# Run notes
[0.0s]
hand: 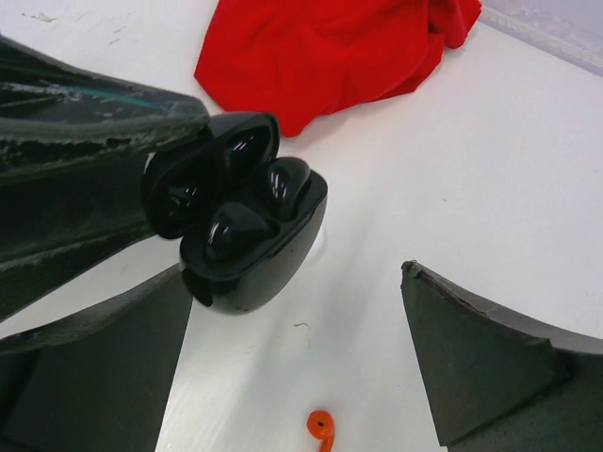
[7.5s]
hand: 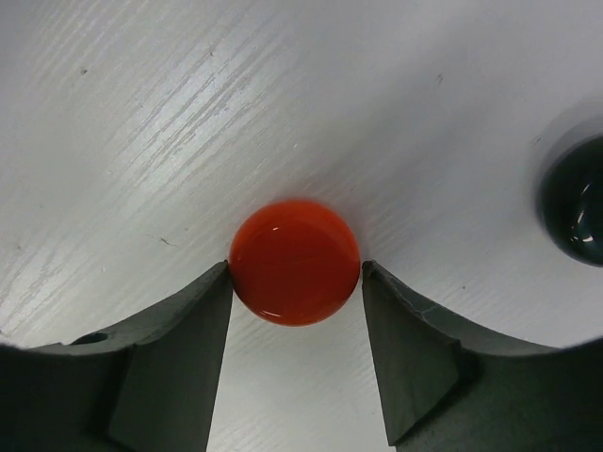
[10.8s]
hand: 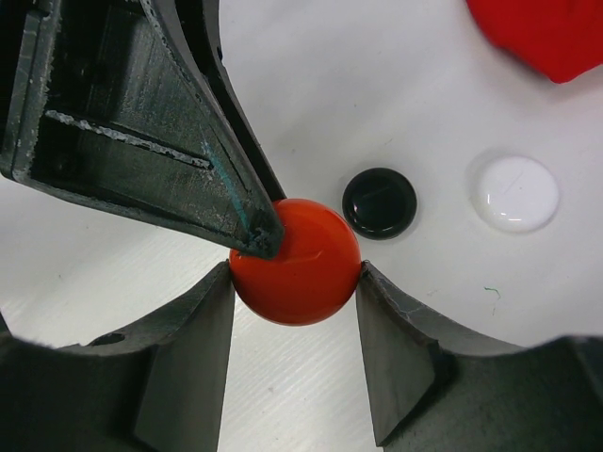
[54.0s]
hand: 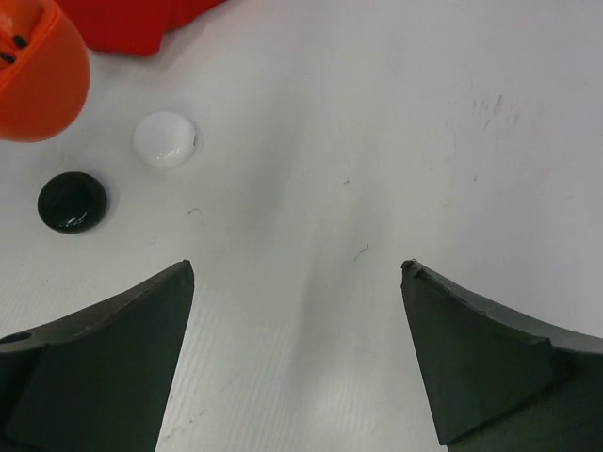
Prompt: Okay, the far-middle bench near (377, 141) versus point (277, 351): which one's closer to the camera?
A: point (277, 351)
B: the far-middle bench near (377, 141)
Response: A

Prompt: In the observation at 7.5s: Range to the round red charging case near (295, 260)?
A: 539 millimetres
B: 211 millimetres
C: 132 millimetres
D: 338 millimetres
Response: C

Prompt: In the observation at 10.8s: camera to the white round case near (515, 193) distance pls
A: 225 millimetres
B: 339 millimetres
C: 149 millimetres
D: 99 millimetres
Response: A

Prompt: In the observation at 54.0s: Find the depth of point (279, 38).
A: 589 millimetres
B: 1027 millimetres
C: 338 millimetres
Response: C

